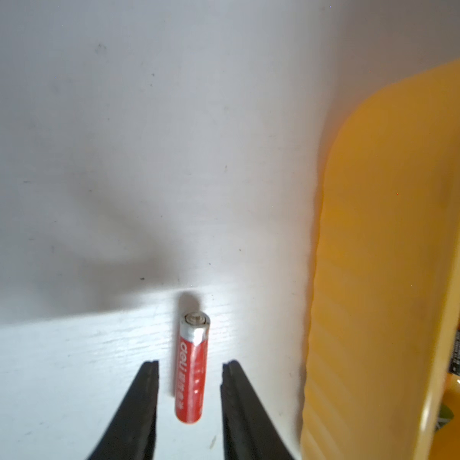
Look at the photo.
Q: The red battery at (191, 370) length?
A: approx. 4.9 cm
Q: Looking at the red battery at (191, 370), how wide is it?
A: approx. 1.3 cm
